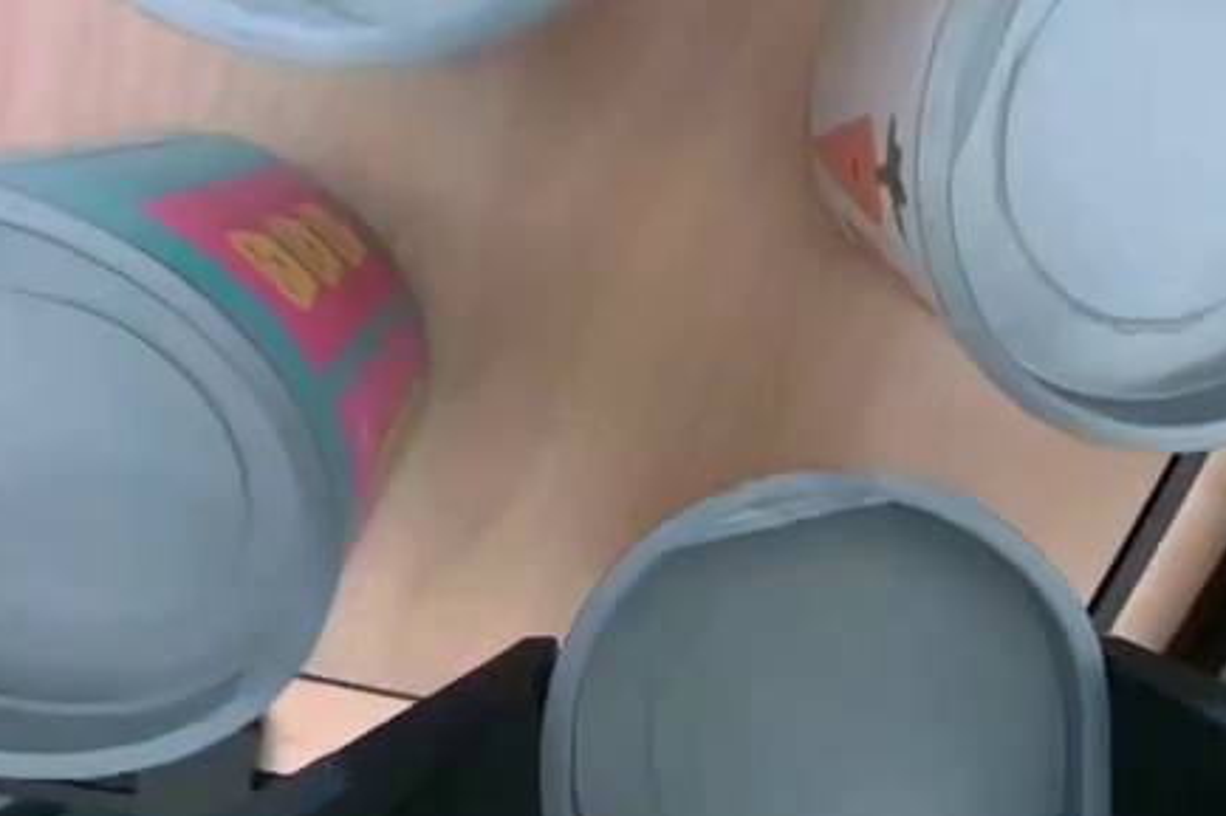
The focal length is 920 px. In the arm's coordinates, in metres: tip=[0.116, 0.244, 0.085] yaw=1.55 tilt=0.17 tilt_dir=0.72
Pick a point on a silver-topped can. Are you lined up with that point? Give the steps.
Silver-topped can: at (820, 749)
Spot straight below the gripper: (836, 670)
Error right in the image: about -0.003 m
Error up in the image: about -0.004 m
Image right, in the arm's axes = (cos(yaw), sin(yaw)) = (cos(1.55), sin(1.55)) = (0.021, 1.000)
Image up, in the arm's axes = (-sin(yaw), cos(yaw)) = (-1.000, 0.021)
Move = error right * image right + error up * image up = -0.003 * (0.021, 1.000) + (-0.004) * (-1.000, 0.021) = (0.004, -0.003) m
Target = tip + move = (0.116, 0.244) + (0.004, -0.003) = (0.120, 0.241) m
Distance to move = sqrt(0.004^2 + (-0.003)^2) = 0.005 m
Lined up (within 0.02 m)? 0.005 < 0.02, so yes
